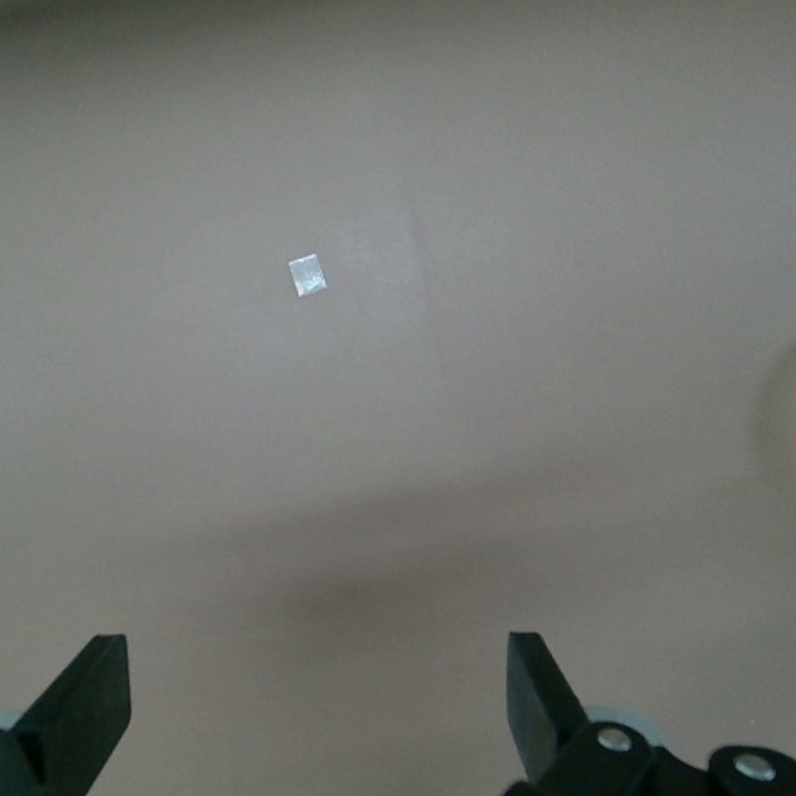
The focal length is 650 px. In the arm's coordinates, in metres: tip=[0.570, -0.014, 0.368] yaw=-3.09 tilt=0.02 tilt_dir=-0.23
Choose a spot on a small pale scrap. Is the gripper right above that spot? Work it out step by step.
Small pale scrap: at (307, 272)
Going straight down, the gripper lands at: (357, 443)
Gap right in the image ≈ -0.039 m
Gap up in the image ≈ 0.142 m
Image right, in the arm's axes = (cos(yaw), sin(yaw)) = (cos(-3.09), sin(-3.09)) = (-0.999, -0.052)
Image up, in the arm's axes = (-sin(yaw), cos(yaw)) = (0.052, -0.999)
Move = gap right * image right + gap up * image up = -0.039 * (-0.999, -0.052) + 0.142 * (0.052, -0.999) = (0.046, -0.140) m
Target = tip + move = (0.570, -0.014) + (0.046, -0.140) = (0.616, -0.154) m
Length of the move = sqrt(0.046^2 + (-0.140)^2) = 0.147 m
Lined up (within 0.02 m)? 0.147 >= 0.02, so no
